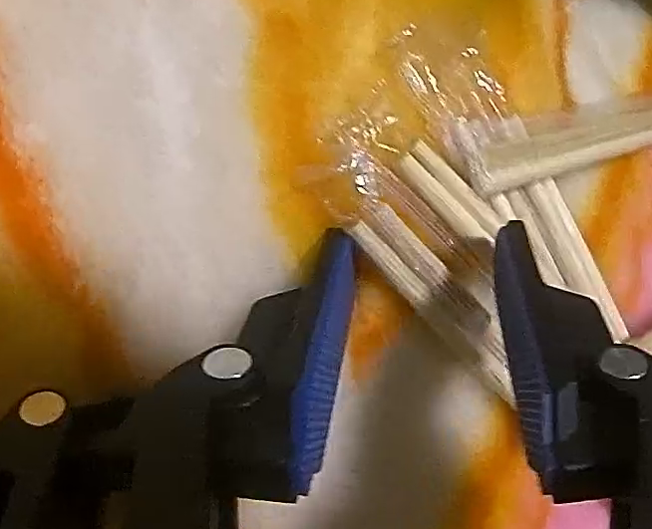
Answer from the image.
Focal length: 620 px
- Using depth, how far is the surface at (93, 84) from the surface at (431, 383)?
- 9.0 centimeters
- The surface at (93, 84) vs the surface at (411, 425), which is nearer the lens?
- the surface at (93, 84)
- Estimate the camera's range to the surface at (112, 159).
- 10.2 centimeters
